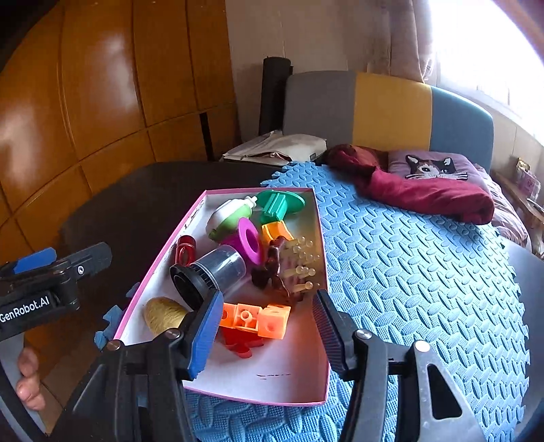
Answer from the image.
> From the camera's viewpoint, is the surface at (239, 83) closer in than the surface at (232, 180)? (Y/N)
N
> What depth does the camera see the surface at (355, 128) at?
0.809 m
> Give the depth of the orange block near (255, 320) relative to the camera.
0.151 m
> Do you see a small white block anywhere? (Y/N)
N
